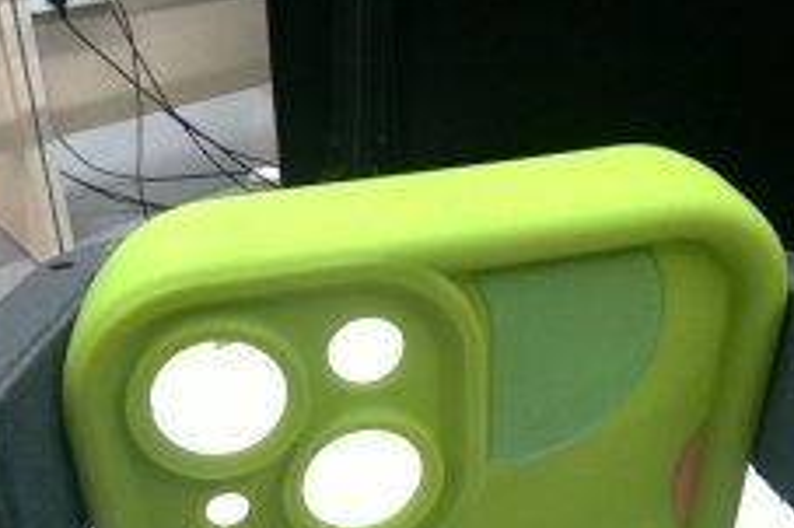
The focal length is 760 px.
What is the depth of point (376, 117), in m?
1.50
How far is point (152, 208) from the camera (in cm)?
200.4
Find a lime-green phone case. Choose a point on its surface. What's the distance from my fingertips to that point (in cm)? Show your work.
Where the fingertips would meet: pixel (431, 276), depth ≈ 11.2 cm
Lime-green phone case: pixel (417, 372), depth ≈ 7.9 cm
Ahead = object depth - fingertip depth = 7.9 - 11.2 = -3.3 cm
Right of the fingertips ≈ -0.5 cm
Down from the fingertips ≈ 0.8 cm
Straight-line distance = sqrt(ahead^2 + right^2 + down^2) = sqrt((-3.3)^2 + (-0.5)^2 + 0.8^2) = 3.4 cm
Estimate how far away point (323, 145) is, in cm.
152.8
